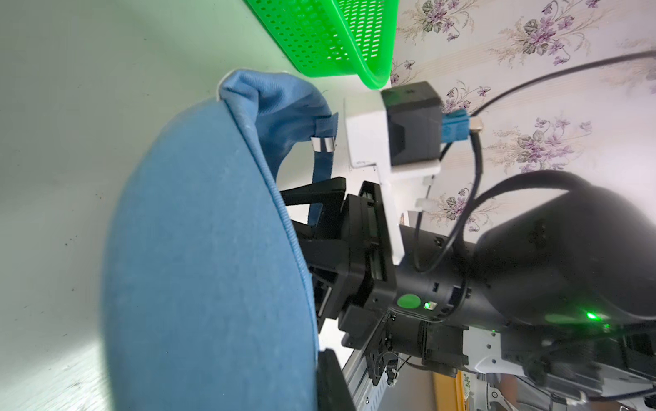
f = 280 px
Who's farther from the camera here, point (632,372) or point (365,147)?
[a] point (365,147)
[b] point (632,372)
b
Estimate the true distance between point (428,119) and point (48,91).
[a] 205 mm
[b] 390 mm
a
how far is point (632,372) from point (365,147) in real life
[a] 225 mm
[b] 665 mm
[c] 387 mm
a
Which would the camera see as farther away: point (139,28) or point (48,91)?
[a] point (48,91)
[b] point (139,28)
b
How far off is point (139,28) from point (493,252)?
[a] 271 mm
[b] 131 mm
a
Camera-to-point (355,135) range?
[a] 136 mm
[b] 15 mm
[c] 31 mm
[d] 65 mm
a
